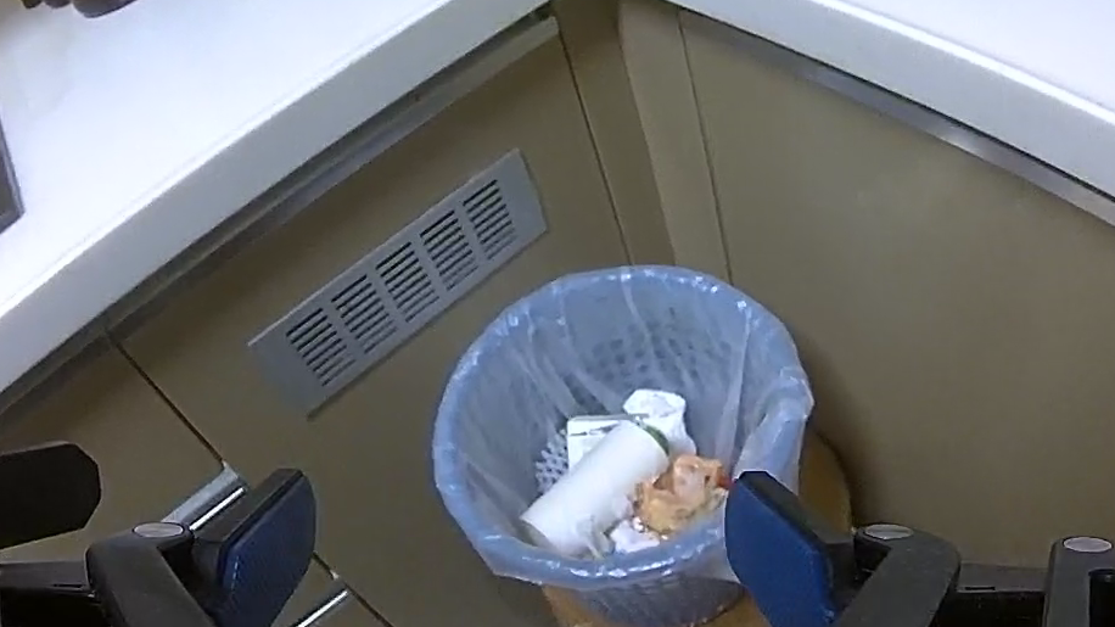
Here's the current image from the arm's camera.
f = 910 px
The physical length of the grey vent grille located at x=349, y=325 comes to roughly 23cm.
Seen from the camera, the grey vent grille located at x=349, y=325 lies at a depth of 61cm.
